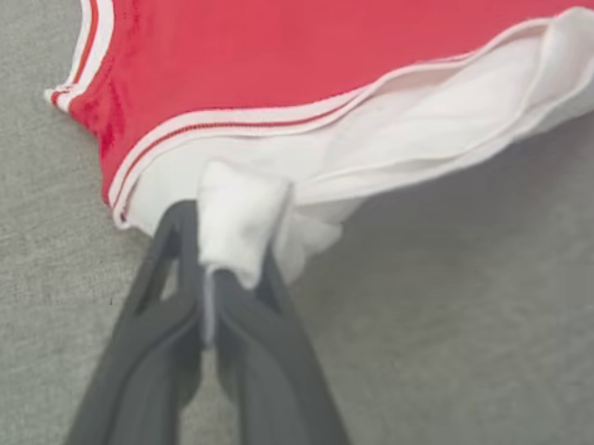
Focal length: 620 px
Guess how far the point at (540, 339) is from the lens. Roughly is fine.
I'd estimate 19 centimetres.

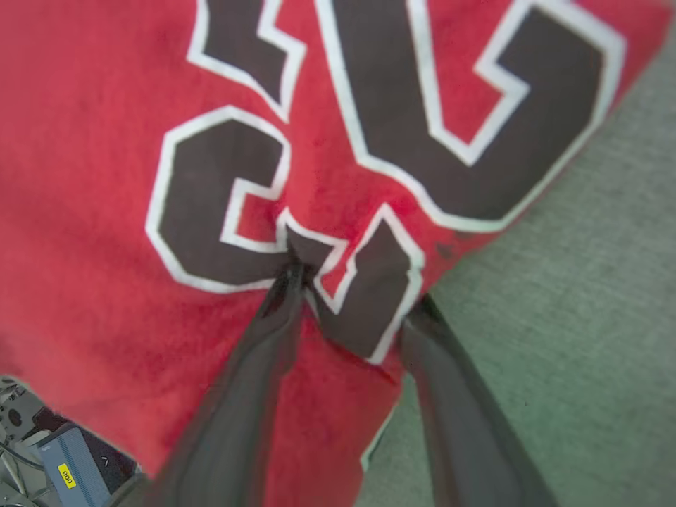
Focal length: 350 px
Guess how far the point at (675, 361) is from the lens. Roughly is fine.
I'd estimate 7 centimetres.

